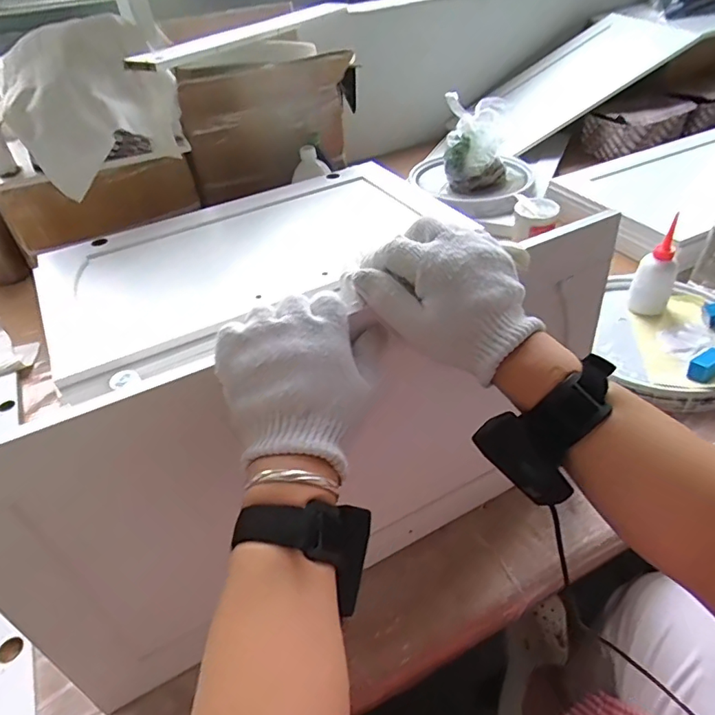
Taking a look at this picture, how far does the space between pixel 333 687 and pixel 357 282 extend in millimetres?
256

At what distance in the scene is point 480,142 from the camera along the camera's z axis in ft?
3.800

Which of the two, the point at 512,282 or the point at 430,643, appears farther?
the point at 430,643

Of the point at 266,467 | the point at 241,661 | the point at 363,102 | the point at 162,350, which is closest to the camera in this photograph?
the point at 241,661

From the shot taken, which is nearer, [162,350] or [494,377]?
[494,377]

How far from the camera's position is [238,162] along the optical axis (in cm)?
104.9

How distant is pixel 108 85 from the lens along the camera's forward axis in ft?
2.778

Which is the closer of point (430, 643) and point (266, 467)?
point (266, 467)

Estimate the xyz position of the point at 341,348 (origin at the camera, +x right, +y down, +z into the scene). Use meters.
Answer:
(-0.011, -0.006, 0.358)

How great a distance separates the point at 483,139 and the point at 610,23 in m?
0.505

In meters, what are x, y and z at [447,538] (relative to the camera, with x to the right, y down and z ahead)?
(0.104, 0.209, 0.597)

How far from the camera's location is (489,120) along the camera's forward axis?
1.207 meters

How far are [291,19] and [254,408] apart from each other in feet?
4.255

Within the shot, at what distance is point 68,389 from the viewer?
0.570 meters

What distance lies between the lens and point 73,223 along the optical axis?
100.0 centimetres

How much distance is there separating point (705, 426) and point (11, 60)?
48.21 inches

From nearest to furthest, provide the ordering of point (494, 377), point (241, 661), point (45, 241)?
point (241, 661), point (494, 377), point (45, 241)

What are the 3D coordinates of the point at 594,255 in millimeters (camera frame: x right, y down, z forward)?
(224, -96, 488)

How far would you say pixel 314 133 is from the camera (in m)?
1.058

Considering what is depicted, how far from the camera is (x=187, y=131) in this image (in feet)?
3.384

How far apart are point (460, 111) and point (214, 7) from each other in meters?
0.623

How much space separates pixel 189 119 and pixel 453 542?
913 millimetres

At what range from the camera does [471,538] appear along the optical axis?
0.590 meters
